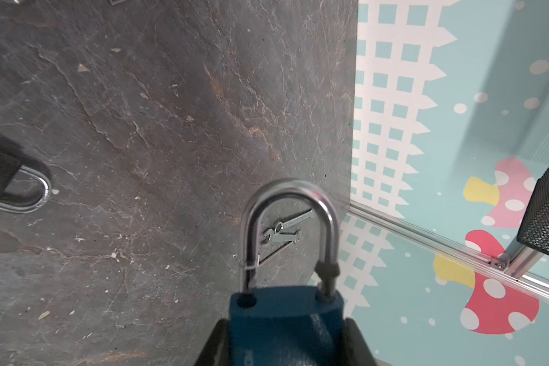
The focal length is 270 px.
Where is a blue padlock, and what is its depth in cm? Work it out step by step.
Position in the image: (285, 320)
Opposite edges: (231, 296), (341, 296)
Span in pixels = 341 - 231 = 110 px
Physical span ≈ 3.7 cm
Distance = focal length · physical span / span in pixels = 270 · 3.7 / 110 = 9.1 cm
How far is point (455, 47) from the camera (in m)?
0.460
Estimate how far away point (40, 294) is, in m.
0.188
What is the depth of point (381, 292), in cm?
72.6
